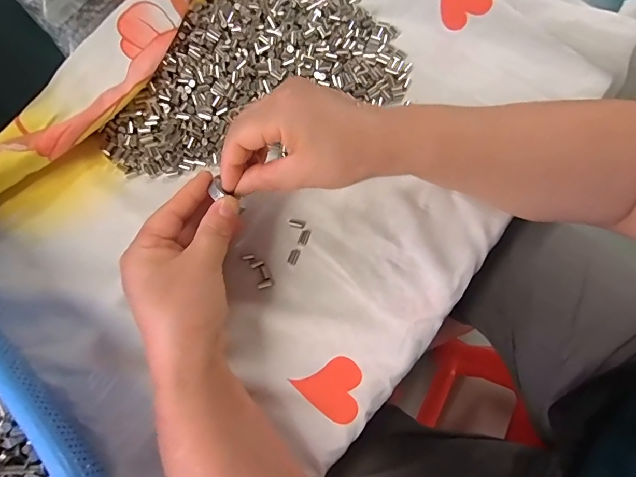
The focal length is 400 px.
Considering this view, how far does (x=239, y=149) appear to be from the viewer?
244 millimetres

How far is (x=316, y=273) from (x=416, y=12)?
268 mm

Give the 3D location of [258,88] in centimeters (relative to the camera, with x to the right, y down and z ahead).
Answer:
(-5.1, -12.8, 34.0)

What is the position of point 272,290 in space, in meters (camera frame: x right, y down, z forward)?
(-0.034, 0.039, 0.298)

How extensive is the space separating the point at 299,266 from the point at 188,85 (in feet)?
0.60

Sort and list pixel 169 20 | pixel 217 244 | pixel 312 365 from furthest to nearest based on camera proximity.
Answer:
pixel 169 20
pixel 312 365
pixel 217 244

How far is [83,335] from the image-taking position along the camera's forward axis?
28.5 cm

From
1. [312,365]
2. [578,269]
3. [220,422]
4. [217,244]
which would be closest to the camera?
[220,422]

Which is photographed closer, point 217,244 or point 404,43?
point 217,244

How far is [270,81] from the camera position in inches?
13.37

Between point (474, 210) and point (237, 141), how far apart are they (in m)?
0.19

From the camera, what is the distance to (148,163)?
0.33 metres

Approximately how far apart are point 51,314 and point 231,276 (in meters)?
0.14

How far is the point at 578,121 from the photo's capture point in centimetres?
27.3

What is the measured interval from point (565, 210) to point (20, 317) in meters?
0.40

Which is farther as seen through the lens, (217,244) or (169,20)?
(169,20)

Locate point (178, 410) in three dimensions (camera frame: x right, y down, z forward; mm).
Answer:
(-76, 94, 214)

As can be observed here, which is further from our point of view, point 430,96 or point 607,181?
point 430,96

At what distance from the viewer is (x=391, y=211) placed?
0.32 meters

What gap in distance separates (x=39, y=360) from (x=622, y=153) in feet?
1.40

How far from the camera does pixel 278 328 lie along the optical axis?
0.29 m

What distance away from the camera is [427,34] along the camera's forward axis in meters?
0.38

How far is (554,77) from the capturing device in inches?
14.10
